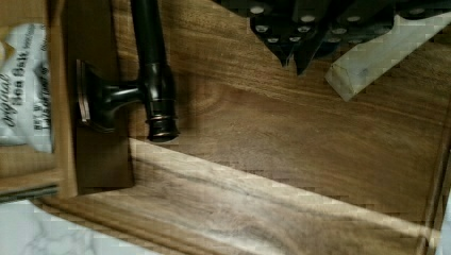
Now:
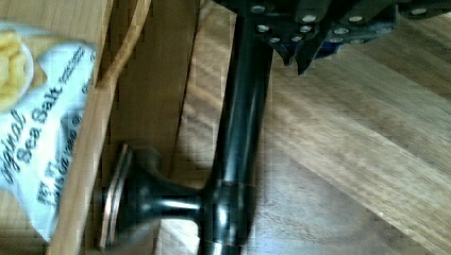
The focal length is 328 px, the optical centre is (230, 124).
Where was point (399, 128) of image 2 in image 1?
[225, 26]
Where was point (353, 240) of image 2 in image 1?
[218, 106]
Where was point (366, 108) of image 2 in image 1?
[202, 21]
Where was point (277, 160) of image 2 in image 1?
hidden
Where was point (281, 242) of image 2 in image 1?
hidden
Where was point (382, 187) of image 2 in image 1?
[226, 67]
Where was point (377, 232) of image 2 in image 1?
[230, 95]
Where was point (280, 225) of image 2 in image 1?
hidden
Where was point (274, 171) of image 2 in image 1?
hidden
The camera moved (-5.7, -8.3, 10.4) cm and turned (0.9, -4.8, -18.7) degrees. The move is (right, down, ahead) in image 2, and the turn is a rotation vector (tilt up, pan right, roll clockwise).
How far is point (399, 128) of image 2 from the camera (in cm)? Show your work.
Match in image 1: (225, 26)
Lens distortion: small
Corrected for the turn = (225, 26) rotated by (-0.9, 4.8, 18.7) degrees = (283, 39)
Disparity in x = 283 - 399 = -116 px
Pixels from centre = 283 - 230 = 53 px
Depth = (focal length * move right - pixels from centre * move ahead) / disparity = (328 * (-5.7) - 53 * 10.4) / (-116) = (-1869.6 - 551.2) / (-116) = -2420.8 / (-116) = 20.9 cm
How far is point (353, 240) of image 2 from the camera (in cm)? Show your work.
Match in image 1: (218, 106)
Lens distortion: small
Corrected for the turn = (218, 106) rotated by (-0.9, 4.8, 18.7) degrees = (251, 113)
Disparity in y = 113 - 240 = -127 px
Pixels from centre = 113 - 124 = -11 px
Depth = (focal length * move down - pixels from centre * move ahead) / disparity = (328 * (-8.3) - (-11) * 10.4) / (-127) = (-2722.4 - (-114.4)) / (-127) = -2608 / (-127) = 20.5 cm
